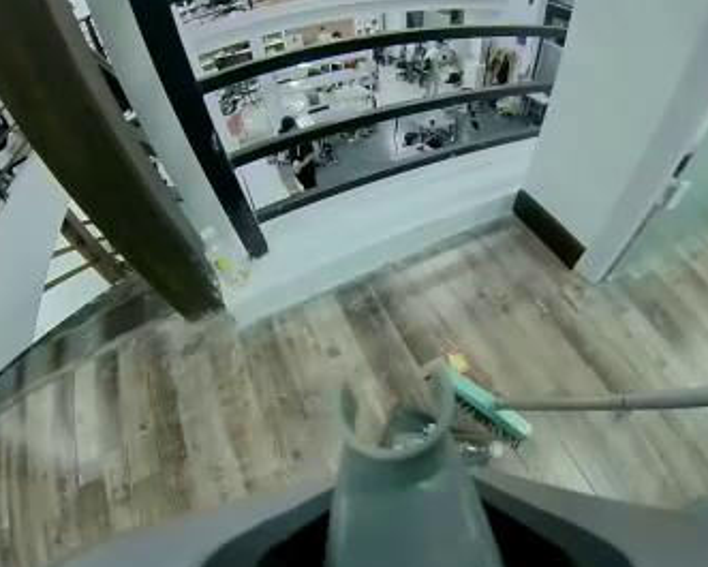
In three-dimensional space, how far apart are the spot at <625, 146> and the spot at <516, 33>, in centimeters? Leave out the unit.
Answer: 40.3
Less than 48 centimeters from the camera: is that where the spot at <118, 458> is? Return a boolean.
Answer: False
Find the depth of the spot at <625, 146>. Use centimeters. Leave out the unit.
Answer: 57.7
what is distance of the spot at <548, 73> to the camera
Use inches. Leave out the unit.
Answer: 147.8
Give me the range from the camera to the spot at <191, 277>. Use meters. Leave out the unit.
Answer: 0.816
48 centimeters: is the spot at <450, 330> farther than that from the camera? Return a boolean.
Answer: True
